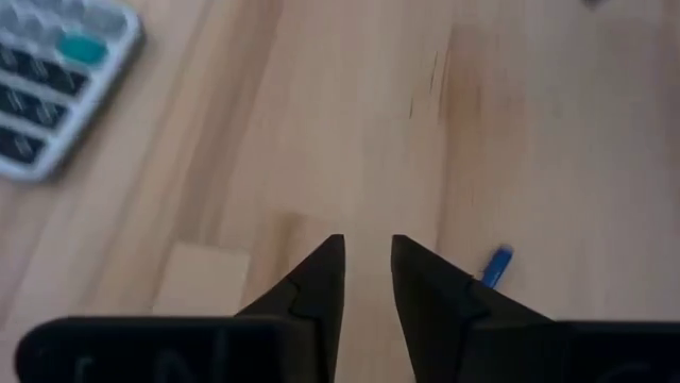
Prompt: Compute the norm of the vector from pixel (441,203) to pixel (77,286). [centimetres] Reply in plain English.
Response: The Euclidean distance from pixel (441,203) to pixel (77,286) measures 19.4cm.

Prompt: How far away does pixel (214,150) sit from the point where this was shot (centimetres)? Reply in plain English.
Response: By my estimate, pixel (214,150) is 19.6cm from the camera.

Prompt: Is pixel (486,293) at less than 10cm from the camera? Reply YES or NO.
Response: YES.

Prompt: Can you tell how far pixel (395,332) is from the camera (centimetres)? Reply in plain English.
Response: Pixel (395,332) sits 16.7cm from the camera.

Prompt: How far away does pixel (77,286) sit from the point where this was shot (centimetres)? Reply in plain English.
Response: Looking through the camera, pixel (77,286) is about 17.4cm away.

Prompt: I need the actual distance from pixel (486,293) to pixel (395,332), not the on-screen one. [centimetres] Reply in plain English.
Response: distance from pixel (486,293) to pixel (395,332) is roughly 11.0cm

